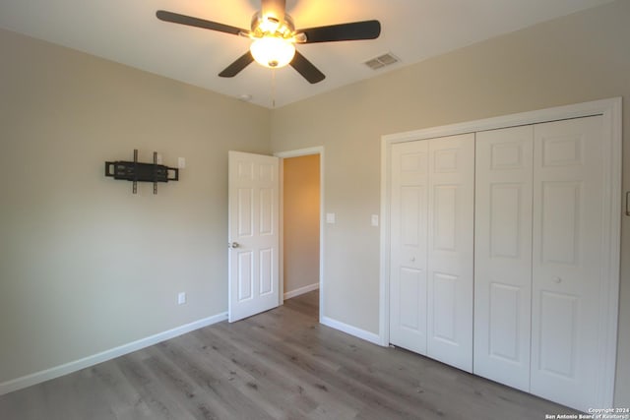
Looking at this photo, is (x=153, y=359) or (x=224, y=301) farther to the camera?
(x=224, y=301)

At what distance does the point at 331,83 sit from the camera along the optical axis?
312 cm

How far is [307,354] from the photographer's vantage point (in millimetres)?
2748

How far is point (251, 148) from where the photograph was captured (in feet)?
12.5

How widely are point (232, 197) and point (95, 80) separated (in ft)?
5.43

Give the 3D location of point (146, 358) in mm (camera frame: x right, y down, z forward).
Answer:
(-1589, 1399, 2684)

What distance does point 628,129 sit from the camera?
5.86ft

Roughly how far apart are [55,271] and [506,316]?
12.2 feet

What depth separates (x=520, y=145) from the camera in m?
2.17

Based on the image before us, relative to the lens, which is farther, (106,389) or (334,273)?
(334,273)

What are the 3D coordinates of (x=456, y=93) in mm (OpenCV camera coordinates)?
(1211, -995, 2443)

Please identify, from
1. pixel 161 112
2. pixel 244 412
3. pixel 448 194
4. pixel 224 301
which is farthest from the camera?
pixel 224 301

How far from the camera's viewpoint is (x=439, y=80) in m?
2.53

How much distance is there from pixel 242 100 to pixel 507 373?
390cm

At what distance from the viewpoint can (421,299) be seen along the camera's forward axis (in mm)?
2691

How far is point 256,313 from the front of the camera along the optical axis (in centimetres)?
369

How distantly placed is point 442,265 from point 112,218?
3.07 metres

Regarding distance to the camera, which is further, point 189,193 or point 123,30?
point 189,193

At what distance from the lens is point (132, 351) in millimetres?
2785

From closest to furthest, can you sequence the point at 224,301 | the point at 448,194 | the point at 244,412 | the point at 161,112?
the point at 244,412
the point at 448,194
the point at 161,112
the point at 224,301

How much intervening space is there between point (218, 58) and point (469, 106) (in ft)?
7.35

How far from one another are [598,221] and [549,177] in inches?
15.8

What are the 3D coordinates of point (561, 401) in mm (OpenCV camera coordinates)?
(1760, 1370, 2035)
